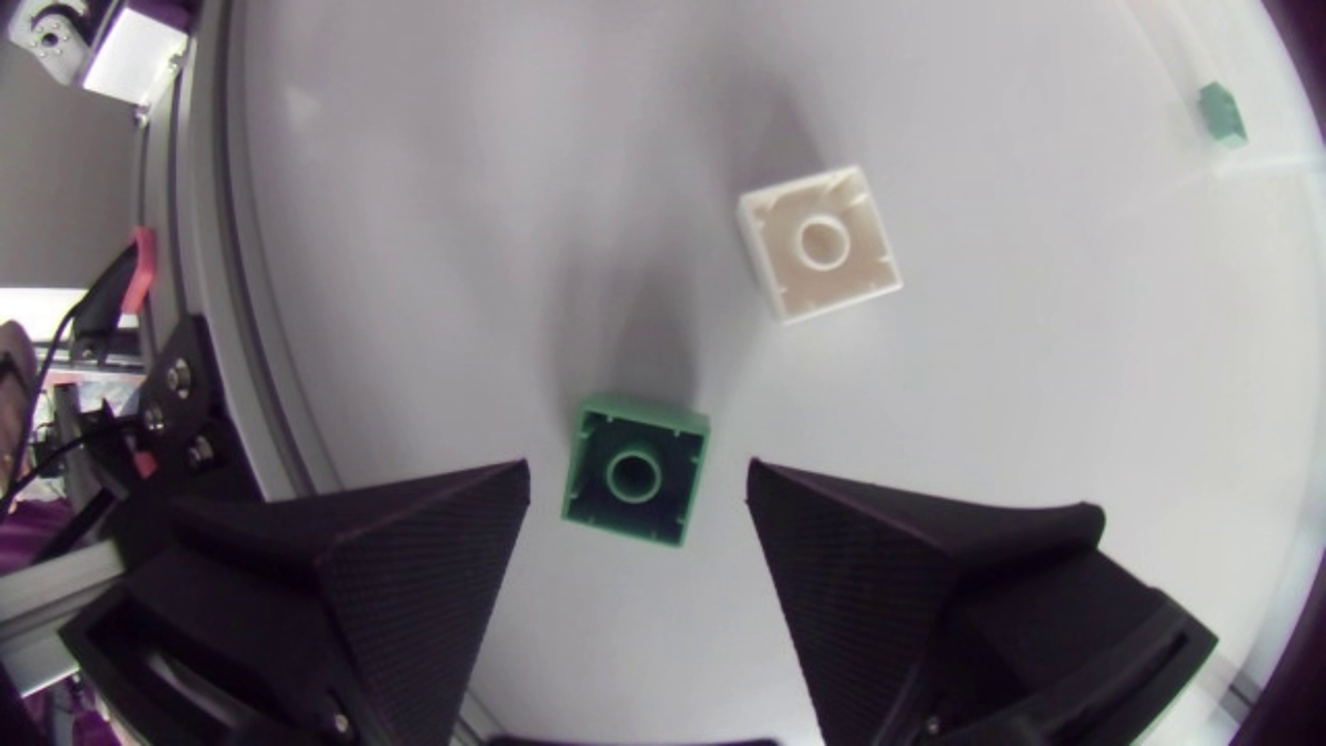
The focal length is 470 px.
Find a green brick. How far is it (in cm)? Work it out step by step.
Location: (637, 452)
Opposite edges: (572, 454), (698, 482)
Size in pixels = √((698 − 572)² + (482 − 454)²) = 129 px
Real size ≈ 3.2 cm
Distance from the camera = focal length × real size ÷ size in pixels = 470 × 3.2 ÷ 129 = 11.7 cm
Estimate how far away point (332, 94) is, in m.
0.143
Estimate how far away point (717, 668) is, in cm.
13.3
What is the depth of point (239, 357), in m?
0.122
